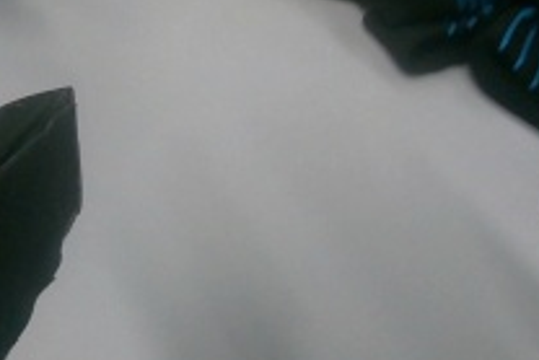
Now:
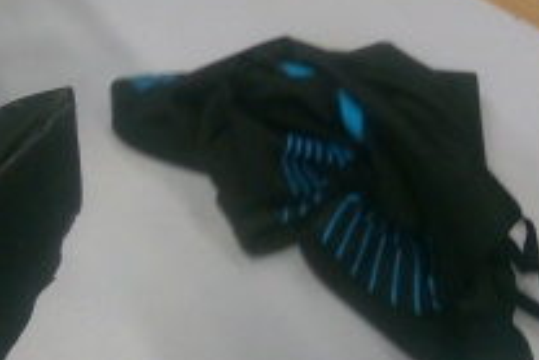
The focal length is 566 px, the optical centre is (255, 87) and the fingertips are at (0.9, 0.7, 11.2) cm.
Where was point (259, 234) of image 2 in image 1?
[419, 49]
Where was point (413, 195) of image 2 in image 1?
out of view
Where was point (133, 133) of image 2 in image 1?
out of view
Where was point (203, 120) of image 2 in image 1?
out of view
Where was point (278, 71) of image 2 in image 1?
out of view
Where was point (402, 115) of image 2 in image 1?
out of view
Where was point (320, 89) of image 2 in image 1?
out of view
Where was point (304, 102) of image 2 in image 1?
out of view
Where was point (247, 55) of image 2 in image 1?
out of view
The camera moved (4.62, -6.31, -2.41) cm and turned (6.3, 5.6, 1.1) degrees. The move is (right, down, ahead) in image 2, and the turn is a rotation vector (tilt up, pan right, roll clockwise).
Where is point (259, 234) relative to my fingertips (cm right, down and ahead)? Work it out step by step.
In image 1: (419, 49)
Lens distortion: small
Without the rotation = (419, 49) rotated by (-6.3, -5.6, -1.1) degrees = (360, 109)
Parallax in y = 109 - 234 = -125 px
Pixels from centre = 109 - 87 = 22 px
Depth = (focal length * move down - pixels from centre * move ahead) / parallax = (566 * (-6.31) - 22 * (-2.41)) / (-125) = (-3571.46 - (-53.02)) / (-125) = -3518.44 / (-125) = 28.1 cm
Right of the camera = (x - centre x) * depth / focal length = (259 - 255) * 28.1 / 566 = 0.2 cm
Down from the camera = (y - centre y) * depth / focal length = (234 - 87) * 28.1 / 566 = 7.3 cm
Offset = (right, down, depth) - fingertips = (0.2, 7.3, 28.1) - (0.9, 0.7, 11.2) = (-0.7, 6.6, 16.9) cm
Between the fingers? no
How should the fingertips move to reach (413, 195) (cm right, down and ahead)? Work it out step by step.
In image 1: out of view, so can't triangulate
Depth ~ 24.3 cm
Right of the camera = (x - centre x) * depth / focal length = (413 - 255) * 24.3 / 566 = 6.8 cm
Down from the camera = (y - centre y) * depth / focal length = (195 - 87) * 24.3 / 566 = 4.6 cm
Offset = (right, down, depth) - fingertips = (6.8, 4.6, 24.3) - (0.9, 0.7, 11.2) = (5.9, 3.9, 13.1) cm
Between the fingers? no
